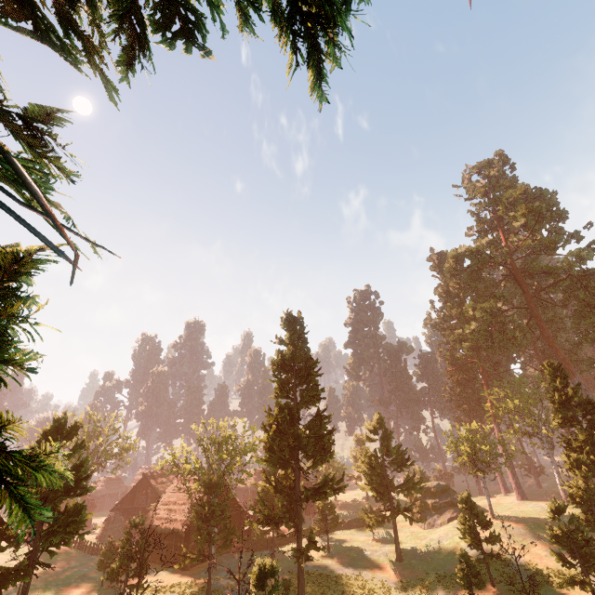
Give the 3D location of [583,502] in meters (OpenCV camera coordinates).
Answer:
(21.92, 15.72, 22.81)

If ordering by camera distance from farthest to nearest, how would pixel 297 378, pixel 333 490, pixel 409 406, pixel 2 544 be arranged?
1. pixel 409 406
2. pixel 2 544
3. pixel 297 378
4. pixel 333 490

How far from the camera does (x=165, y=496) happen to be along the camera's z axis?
3747 cm

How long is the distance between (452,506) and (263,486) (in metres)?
27.7

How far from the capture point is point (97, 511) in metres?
64.5

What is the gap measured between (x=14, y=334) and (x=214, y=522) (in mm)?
30411

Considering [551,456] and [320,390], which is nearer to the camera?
[320,390]

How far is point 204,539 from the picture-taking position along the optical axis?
24.3 metres

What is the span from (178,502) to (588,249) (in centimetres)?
6370

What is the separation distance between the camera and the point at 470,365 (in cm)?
5459

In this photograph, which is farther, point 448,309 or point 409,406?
point 409,406

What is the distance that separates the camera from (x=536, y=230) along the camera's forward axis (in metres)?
44.5

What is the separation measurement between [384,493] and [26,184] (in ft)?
130

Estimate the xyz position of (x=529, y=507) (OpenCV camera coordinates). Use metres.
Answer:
(30.97, 27.99, 39.72)

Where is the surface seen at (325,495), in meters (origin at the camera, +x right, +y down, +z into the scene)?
(2.28, 15.97, 23.94)

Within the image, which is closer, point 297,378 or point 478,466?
point 297,378

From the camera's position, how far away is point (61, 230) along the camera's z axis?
43.1 inches

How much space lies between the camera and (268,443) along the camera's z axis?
81.3 feet

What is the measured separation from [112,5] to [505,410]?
54.0 m

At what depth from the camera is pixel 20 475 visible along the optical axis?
1.86 meters

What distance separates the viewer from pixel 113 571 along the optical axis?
2258 centimetres

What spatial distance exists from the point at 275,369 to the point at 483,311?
34.3 meters

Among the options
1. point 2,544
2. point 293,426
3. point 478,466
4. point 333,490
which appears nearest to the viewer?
point 333,490
